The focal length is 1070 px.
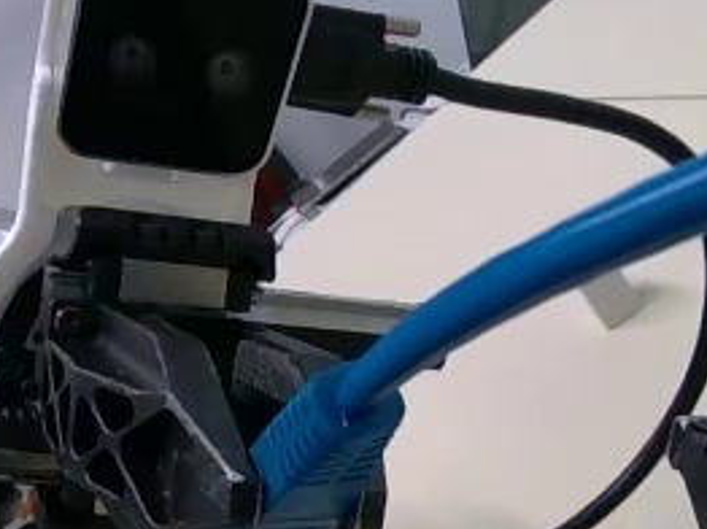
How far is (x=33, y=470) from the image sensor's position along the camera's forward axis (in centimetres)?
16.9

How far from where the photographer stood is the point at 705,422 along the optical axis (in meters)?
0.103

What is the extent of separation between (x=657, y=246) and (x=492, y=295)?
0.042 ft

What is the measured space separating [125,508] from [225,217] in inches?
3.36

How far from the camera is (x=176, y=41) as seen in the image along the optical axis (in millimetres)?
185

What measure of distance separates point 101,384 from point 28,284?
65 millimetres

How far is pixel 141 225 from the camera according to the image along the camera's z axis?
17.8 cm

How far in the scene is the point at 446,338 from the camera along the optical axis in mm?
85

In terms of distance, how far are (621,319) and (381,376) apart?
360 mm

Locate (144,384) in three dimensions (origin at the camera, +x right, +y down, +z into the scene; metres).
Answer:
(-0.027, 0.015, 0.134)

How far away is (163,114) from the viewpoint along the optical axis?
0.191m

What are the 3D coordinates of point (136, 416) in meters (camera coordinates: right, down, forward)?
(-0.027, 0.019, 0.130)

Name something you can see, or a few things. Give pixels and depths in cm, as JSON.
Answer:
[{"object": "plug", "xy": [284, 497], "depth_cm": 10.4}]

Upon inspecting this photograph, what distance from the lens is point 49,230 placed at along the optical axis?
195mm

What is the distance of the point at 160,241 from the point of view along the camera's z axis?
0.586ft
